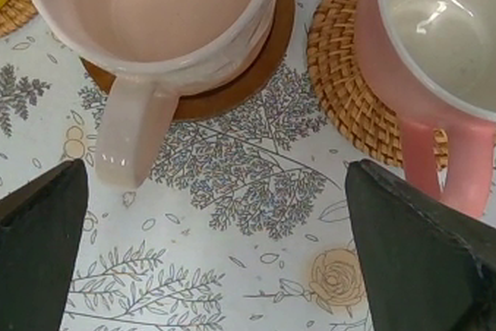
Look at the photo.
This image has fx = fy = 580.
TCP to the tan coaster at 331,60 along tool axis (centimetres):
10.8
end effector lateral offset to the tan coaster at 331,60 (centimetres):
right 5.3
